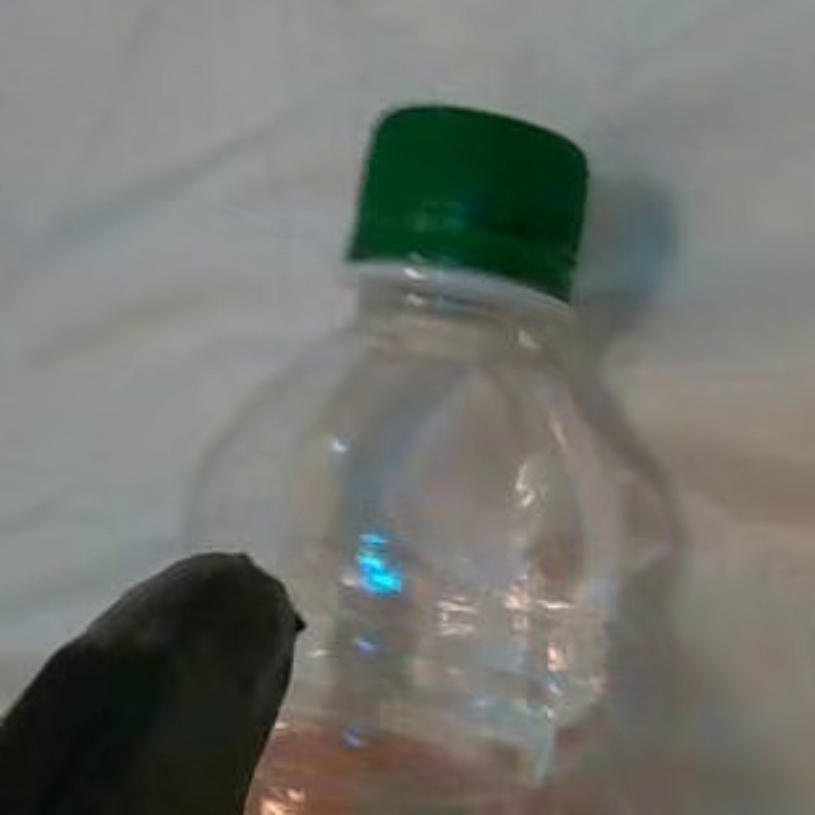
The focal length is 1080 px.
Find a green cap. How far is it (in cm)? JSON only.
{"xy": [478, 192], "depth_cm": 12.1}
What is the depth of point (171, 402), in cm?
21.2
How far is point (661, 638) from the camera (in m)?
0.142
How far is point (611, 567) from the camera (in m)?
0.143
